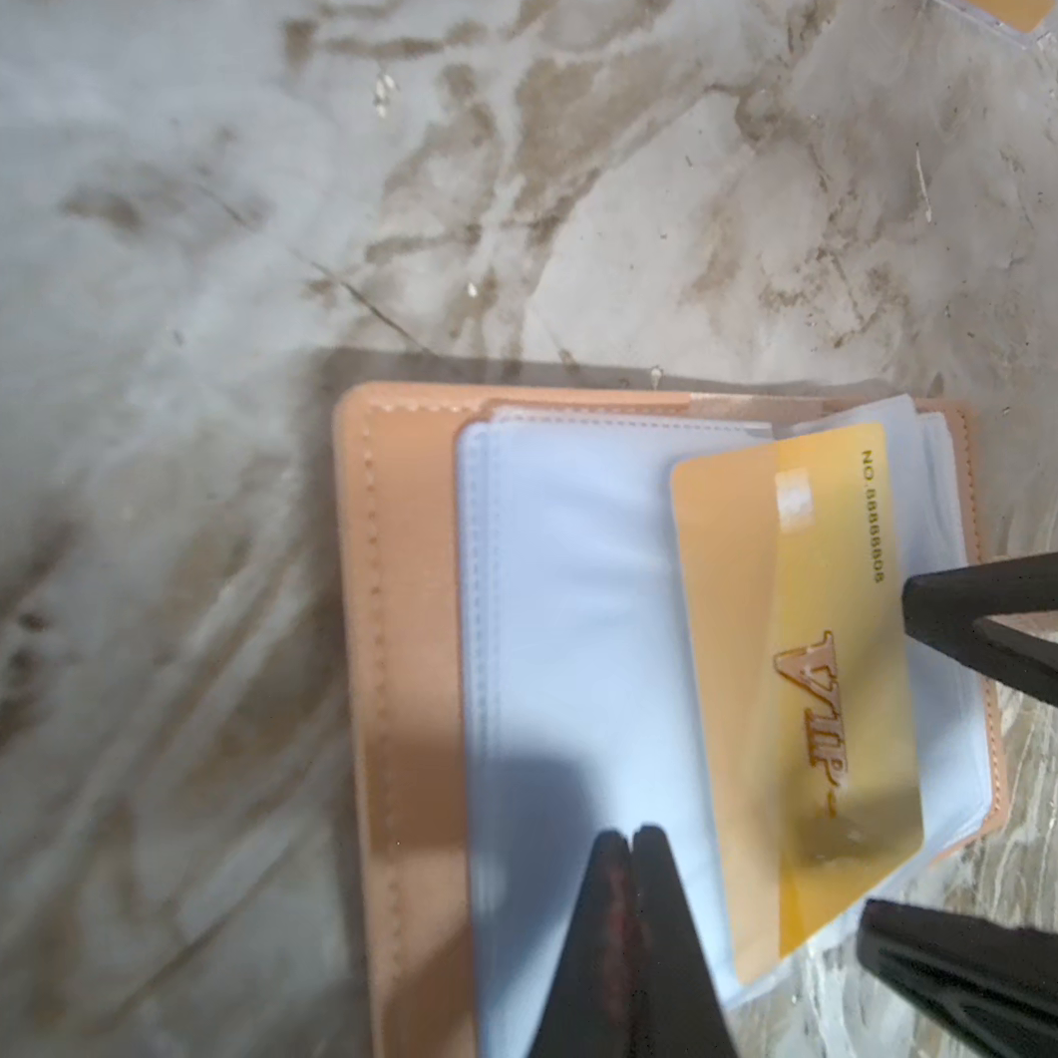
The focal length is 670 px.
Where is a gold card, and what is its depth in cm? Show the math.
Pixel: (783, 512)
Endpoints: (775, 443), (835, 918)
Apparent size = √((835 - 775)² + (918 - 443)²) = 479 px
True size ≈ 8.5 cm
Depth = focal length · true size / apparent size = 670 · 8.5 / 479 = 11.9 cm
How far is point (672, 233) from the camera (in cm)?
12.7
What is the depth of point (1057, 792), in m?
0.211
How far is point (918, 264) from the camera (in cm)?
17.8
